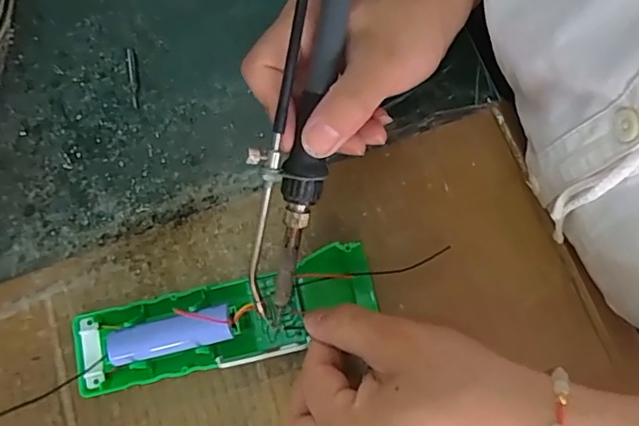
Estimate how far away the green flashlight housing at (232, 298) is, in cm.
28.2
